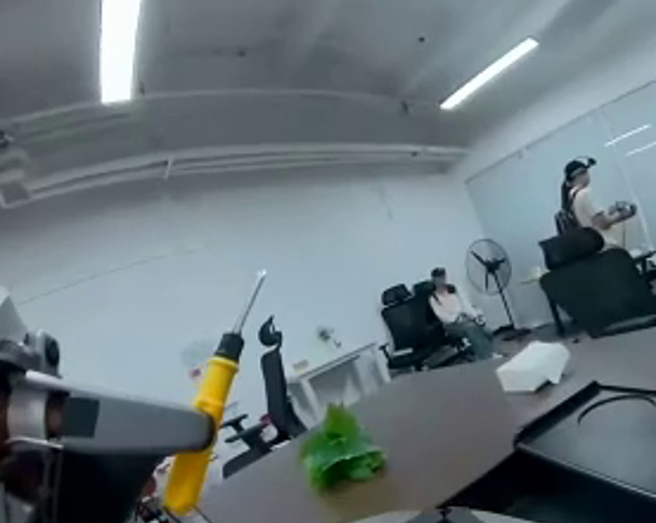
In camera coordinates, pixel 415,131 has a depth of 4.588 meters.
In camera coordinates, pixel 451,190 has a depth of 4.998 meters.
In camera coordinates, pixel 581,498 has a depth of 0.206 meters.
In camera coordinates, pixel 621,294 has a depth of 1.160 meters.
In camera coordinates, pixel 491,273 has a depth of 4.287 meters.
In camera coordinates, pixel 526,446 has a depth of 0.280 meters.
